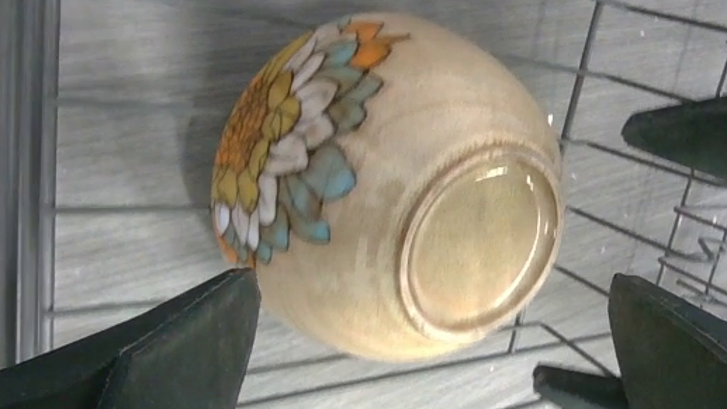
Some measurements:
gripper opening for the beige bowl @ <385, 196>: 10.6 cm
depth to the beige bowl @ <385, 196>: 14.9 cm
